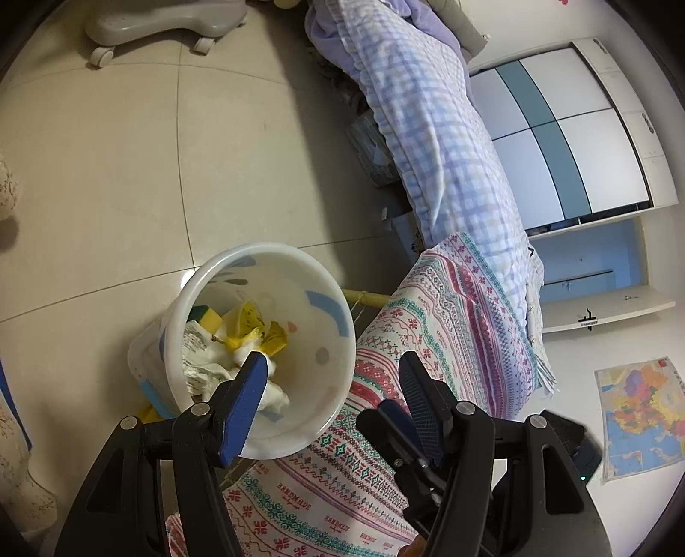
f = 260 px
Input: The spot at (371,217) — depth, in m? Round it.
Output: Depth: 0.87 m.
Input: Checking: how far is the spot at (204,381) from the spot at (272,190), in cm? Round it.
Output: Best guess: 49 cm.
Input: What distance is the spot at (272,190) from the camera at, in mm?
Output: Depth: 601 mm.
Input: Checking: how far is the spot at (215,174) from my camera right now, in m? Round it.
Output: Estimated at 0.50 m.
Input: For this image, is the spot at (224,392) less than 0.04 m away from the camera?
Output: no
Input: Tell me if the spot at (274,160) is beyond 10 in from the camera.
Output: yes
